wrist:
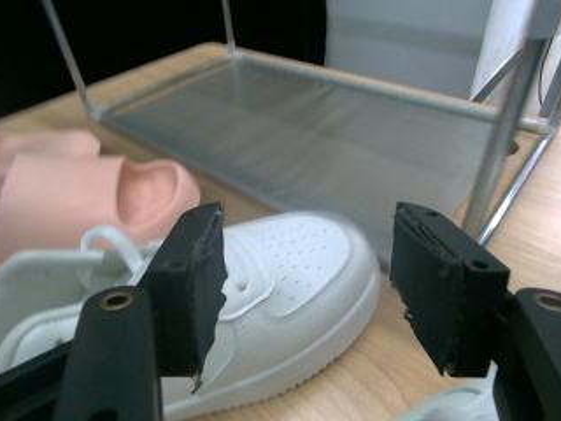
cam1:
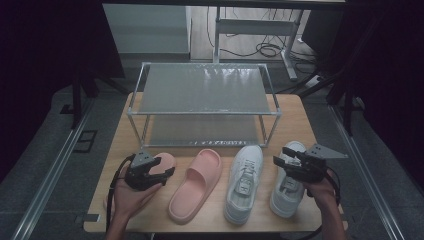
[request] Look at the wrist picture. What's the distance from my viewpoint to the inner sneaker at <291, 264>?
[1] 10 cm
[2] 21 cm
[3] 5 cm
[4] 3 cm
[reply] 2
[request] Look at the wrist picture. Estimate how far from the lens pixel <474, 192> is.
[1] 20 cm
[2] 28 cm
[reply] 1
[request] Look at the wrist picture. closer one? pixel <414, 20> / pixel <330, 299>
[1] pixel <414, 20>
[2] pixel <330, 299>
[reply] 2
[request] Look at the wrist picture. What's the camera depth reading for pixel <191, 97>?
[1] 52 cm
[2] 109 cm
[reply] 1
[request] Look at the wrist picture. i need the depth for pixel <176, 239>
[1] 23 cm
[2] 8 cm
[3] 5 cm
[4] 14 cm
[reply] 2
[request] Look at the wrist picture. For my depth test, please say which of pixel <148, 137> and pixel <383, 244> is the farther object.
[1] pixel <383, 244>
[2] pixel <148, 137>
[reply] 2
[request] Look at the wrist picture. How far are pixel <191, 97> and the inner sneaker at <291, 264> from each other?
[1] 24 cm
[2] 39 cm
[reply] 2
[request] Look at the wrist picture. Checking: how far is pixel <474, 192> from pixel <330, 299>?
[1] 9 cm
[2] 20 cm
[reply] 1
